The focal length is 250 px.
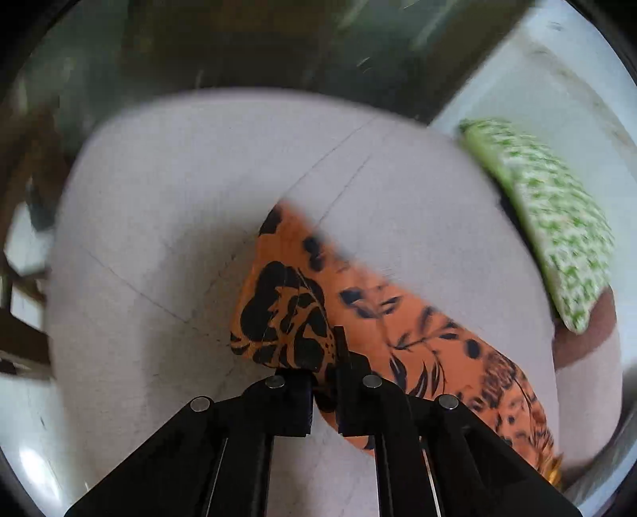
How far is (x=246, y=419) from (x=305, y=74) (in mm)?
901

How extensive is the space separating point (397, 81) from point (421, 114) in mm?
242

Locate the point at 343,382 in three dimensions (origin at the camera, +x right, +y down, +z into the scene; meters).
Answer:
(0.010, 0.042, 0.085)

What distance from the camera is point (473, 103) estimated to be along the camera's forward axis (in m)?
0.73

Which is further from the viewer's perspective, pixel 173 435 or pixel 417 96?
pixel 417 96

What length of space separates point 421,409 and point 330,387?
0.04 metres

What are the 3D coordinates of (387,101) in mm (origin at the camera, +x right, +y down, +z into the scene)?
(286, -690, 799)

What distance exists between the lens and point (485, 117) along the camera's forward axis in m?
0.71

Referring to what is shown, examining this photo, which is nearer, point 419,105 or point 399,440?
point 399,440

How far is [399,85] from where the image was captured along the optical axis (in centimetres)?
73.0

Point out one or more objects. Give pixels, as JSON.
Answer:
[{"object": "cuff", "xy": [287, 314]}]

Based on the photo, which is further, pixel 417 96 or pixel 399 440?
pixel 417 96

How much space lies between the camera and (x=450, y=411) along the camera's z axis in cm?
6.4

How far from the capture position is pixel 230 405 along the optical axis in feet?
0.23

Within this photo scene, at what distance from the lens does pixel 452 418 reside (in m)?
0.06

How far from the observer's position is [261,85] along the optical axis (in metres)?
0.63

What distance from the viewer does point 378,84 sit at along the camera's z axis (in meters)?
0.72

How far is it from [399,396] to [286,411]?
0.126 ft
